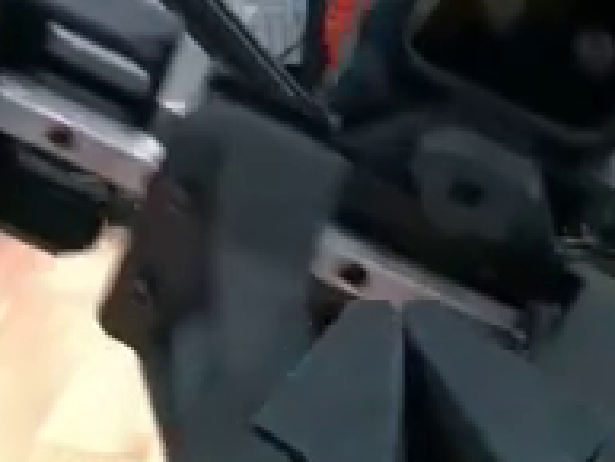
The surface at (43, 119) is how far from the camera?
0.186 m.
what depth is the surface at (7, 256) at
0.547 m.
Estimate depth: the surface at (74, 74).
0.185 m.
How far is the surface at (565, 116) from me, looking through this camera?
0.187 m.
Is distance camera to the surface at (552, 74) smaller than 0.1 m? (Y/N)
N.
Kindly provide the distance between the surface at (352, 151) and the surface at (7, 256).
0.391 m.
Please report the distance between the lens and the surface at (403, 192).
0.194 m.
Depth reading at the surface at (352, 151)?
0.196 m.
